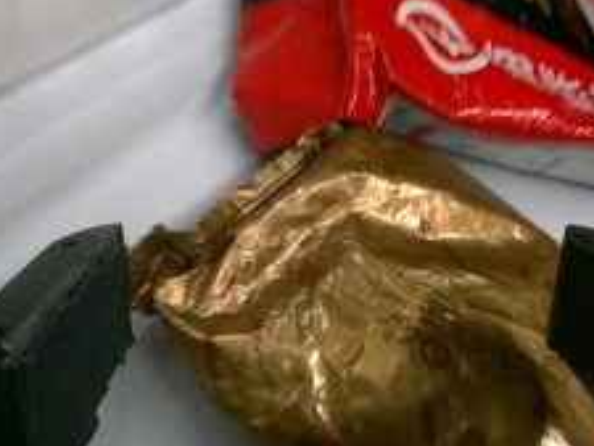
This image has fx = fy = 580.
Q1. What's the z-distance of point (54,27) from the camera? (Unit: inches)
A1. Maybe 5.1 inches.

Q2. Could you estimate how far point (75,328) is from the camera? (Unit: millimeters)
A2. Looks like 71 millimeters.

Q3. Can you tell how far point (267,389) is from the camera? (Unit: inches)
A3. Estimated at 3.7 inches.

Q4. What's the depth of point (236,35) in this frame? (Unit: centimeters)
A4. Approximately 16.9 centimeters.

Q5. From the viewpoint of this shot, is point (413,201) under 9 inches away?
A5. Yes

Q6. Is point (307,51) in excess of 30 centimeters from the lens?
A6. No

